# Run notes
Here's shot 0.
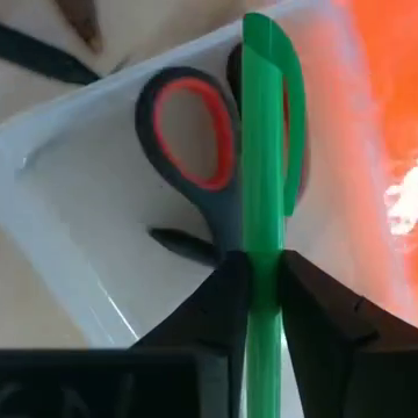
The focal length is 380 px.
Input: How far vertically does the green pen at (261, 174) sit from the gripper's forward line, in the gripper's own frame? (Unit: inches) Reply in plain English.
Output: Around 1.2 inches up, I think.
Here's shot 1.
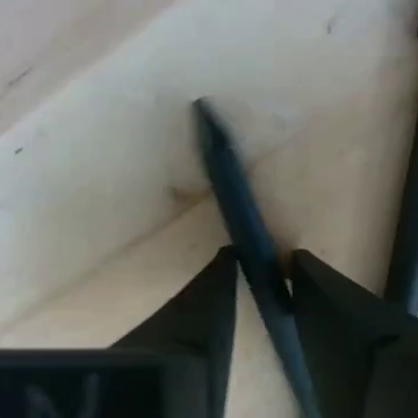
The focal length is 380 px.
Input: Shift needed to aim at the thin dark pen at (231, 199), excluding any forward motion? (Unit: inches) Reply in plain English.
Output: Move the gripper 0.4 inches left and 1.1 inches up.
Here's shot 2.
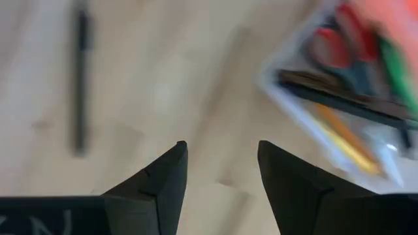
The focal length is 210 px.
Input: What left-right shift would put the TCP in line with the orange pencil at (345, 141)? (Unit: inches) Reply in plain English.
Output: That's 4.9 inches right.
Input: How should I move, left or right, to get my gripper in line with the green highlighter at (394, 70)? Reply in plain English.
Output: Easy: right.
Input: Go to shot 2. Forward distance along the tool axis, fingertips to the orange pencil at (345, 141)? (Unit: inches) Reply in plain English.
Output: 3.6 inches in the pointing direction.
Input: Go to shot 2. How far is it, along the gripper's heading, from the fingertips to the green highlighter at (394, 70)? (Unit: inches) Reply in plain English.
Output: 4.1 inches in the pointing direction.
